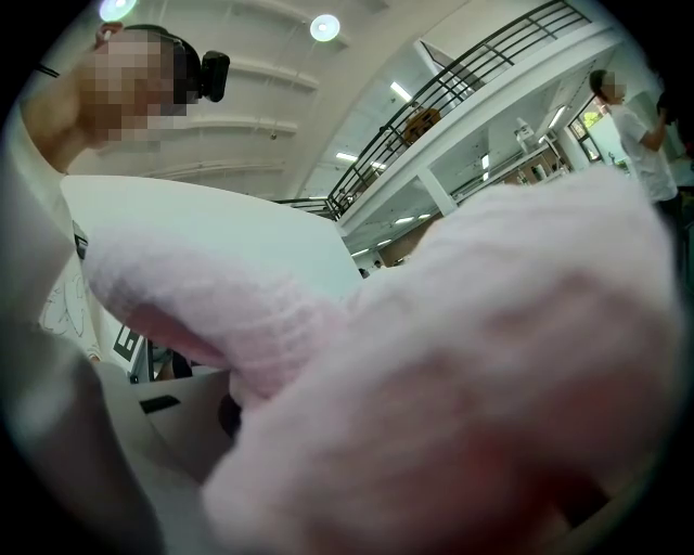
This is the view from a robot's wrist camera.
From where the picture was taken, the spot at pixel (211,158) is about 3.49 meters away.
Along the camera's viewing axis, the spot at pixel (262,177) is 5.17 meters out.
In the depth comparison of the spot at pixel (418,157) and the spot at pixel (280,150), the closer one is the spot at pixel (418,157).
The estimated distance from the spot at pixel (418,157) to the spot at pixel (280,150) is 4.68 meters.
